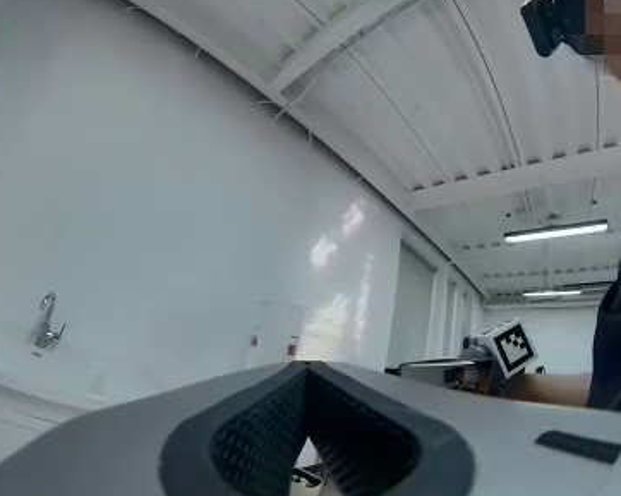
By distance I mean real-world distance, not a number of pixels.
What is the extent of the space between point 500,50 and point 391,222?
6.662ft

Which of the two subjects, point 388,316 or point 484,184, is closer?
point 484,184

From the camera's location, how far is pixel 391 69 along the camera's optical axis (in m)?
1.506

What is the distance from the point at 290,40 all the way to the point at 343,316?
7.185 feet

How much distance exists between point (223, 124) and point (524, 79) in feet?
6.814

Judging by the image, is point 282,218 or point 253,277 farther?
point 282,218

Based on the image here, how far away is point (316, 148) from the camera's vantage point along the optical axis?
218.5 cm

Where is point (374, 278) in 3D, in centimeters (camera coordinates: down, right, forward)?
(31.8, 65.6, 259.3)

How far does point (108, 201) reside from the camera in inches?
43.56

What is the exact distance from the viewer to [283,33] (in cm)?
139.0

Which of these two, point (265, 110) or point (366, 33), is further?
point (265, 110)

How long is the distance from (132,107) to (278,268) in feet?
4.558

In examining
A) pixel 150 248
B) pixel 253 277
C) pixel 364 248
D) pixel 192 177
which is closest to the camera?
pixel 150 248

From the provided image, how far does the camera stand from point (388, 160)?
95.70 inches

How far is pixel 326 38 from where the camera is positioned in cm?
123.0

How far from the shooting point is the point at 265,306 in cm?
136.1

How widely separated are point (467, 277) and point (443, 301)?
111.2 cm

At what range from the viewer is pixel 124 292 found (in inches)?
44.68

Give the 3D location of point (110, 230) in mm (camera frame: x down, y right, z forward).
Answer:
(-78, -1010, 1108)

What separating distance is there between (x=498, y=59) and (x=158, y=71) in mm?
2161

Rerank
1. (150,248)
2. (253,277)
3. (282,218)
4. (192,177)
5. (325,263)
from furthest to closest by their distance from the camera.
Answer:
(325,263) → (282,218) → (253,277) → (192,177) → (150,248)

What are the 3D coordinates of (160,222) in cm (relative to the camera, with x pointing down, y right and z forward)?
(-13.6, -82.2, 128.9)

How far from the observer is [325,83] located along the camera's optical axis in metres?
1.734
